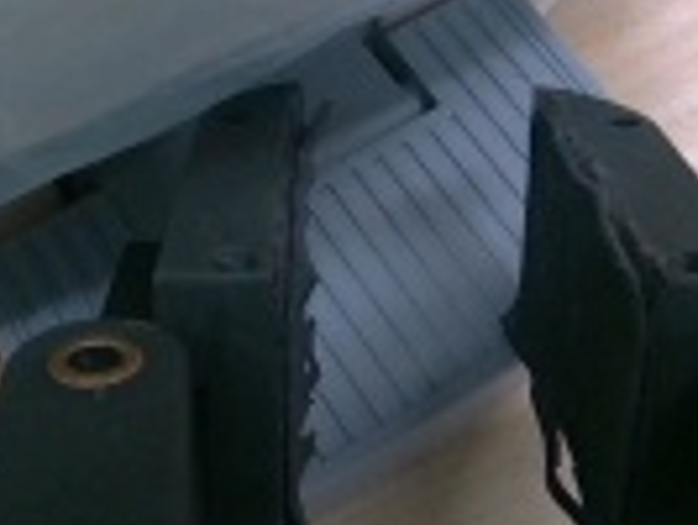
Question: Find the real distance, not the image one, between the point at [91, 259] and the point at [679, 359]. Report lengths in centimetres. Round it.
Answer: 5

Question: quick q: the point at [280, 438] under 5 centimeters from the cam? (Y/N)
Answer: N.

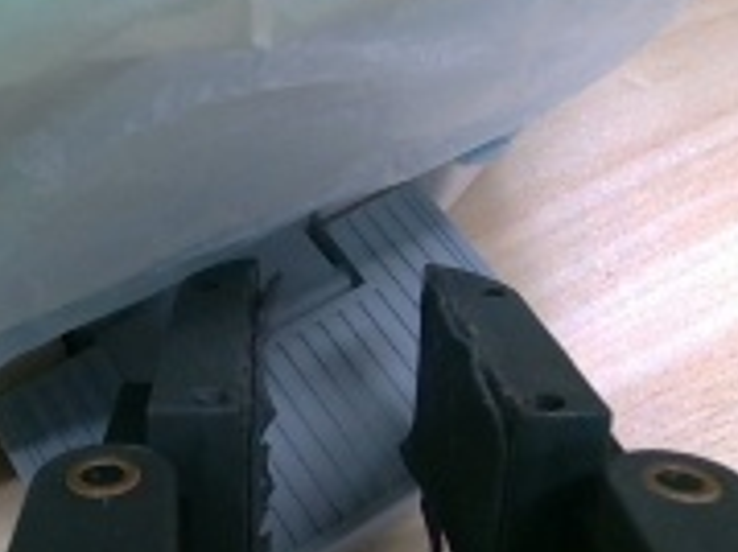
Question: Find the real distance, not the image one, between the ribbed grey pedal @ [331, 381] and the point at [669, 545]. Report lengths in centimetres. Round it.
Answer: 5

Question: quick q: the ribbed grey pedal @ [331, 381] under 5 centimeters from the cam? (Y/N)
Answer: N.

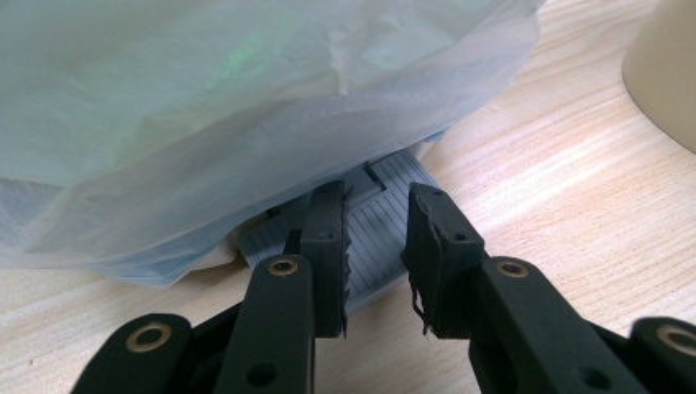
Question: Find the real distance, not the image one, between the grey ribbed pedal @ [373, 238] and the point at [512, 201]. Report lengths in centimetres. Round it.
Answer: 7

Question: quick q: the grey ribbed pedal @ [373, 238] under 5 centimeters from the cam? (Y/N)
Answer: N.

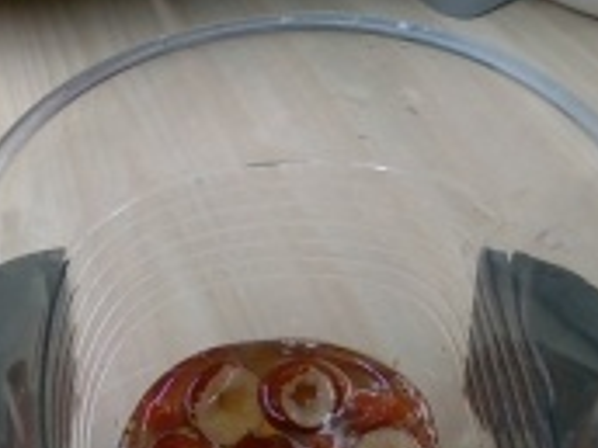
Question: Find the real distance, not the image one, between the point at [398, 15] and the point at [307, 8]. Report lengths in centimetres. Round it.
Answer: 3

Question: quick q: the point at [398, 15] under 20 centimeters from the cam? (Y/N)
Answer: N.

